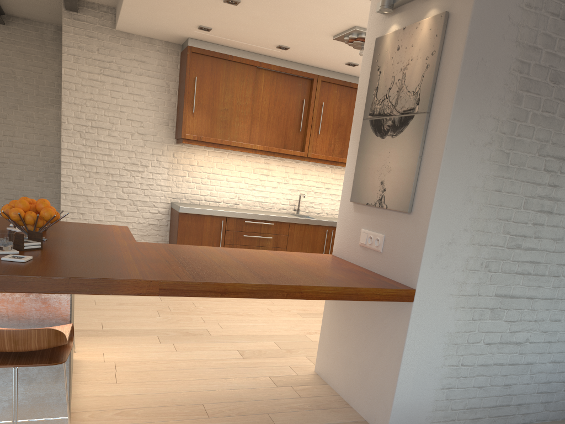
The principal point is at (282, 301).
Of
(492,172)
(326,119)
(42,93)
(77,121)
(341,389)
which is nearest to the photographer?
(492,172)

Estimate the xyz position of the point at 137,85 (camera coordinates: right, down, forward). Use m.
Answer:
(-1.76, -2.62, 5.83)

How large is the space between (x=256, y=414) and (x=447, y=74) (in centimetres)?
215

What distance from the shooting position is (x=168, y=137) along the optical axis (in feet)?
20.1

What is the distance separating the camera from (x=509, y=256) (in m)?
2.81

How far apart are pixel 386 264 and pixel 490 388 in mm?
1063

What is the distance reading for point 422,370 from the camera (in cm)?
280

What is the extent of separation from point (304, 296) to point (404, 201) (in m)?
0.85

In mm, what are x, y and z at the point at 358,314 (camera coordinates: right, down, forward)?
(501, 83, 3152)

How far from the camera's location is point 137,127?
5.96 m

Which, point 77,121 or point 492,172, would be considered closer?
point 492,172

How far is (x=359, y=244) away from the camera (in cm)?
315

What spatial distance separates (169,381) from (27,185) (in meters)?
5.33

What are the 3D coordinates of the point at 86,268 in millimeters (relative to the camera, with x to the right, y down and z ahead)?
(-866, -147, 2131)

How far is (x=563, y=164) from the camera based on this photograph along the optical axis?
276 centimetres

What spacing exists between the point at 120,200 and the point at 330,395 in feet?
13.6

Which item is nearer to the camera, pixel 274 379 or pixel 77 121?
pixel 274 379

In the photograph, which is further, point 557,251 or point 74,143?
point 74,143

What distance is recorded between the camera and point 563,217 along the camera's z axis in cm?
288

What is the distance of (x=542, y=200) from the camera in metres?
2.78

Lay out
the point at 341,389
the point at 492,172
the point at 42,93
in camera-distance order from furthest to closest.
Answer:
1. the point at 42,93
2. the point at 341,389
3. the point at 492,172

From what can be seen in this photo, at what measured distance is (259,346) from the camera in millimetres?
4110

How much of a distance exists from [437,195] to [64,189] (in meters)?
4.88
